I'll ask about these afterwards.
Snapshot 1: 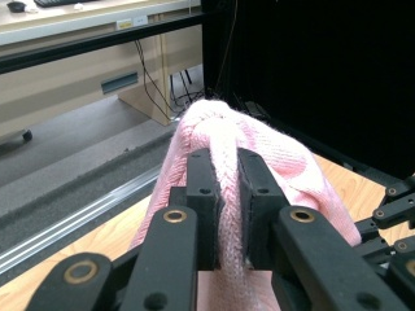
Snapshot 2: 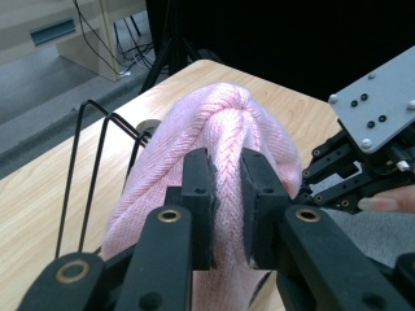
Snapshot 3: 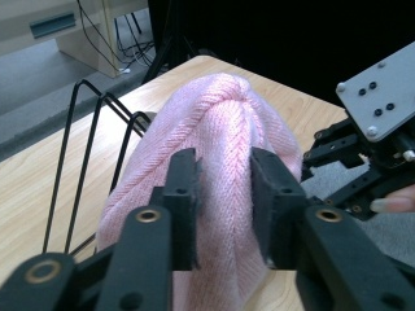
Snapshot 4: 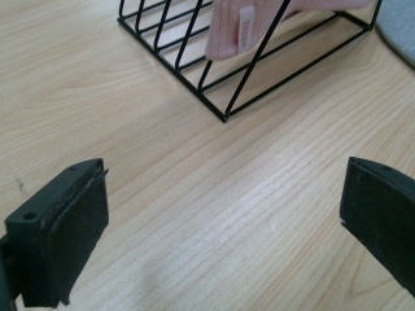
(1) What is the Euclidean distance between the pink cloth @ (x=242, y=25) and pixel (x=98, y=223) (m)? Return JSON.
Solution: {"answer_m": 0.15}
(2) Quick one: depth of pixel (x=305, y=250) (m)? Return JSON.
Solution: {"answer_m": 0.16}
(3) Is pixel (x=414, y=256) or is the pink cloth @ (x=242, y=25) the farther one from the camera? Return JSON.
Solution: {"answer": "pink cloth @ (x=242, y=25)"}
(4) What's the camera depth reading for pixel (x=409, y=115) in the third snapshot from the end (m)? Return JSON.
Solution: {"answer_m": 0.17}
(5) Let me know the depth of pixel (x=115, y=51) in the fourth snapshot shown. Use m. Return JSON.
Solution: {"answer_m": 0.25}
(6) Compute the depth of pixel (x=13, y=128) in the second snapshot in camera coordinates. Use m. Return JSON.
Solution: {"answer_m": 1.30}
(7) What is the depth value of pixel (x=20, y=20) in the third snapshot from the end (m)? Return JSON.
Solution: {"answer_m": 1.11}
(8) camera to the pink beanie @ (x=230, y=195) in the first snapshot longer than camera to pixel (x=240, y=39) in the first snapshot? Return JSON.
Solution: {"answer": false}
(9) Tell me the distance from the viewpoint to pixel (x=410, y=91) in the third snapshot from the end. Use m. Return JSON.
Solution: {"answer_m": 0.18}
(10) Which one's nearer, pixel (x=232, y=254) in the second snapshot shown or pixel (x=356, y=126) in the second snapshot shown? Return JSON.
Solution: {"answer": "pixel (x=232, y=254) in the second snapshot shown"}
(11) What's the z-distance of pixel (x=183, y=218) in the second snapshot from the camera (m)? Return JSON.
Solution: {"answer_m": 0.07}
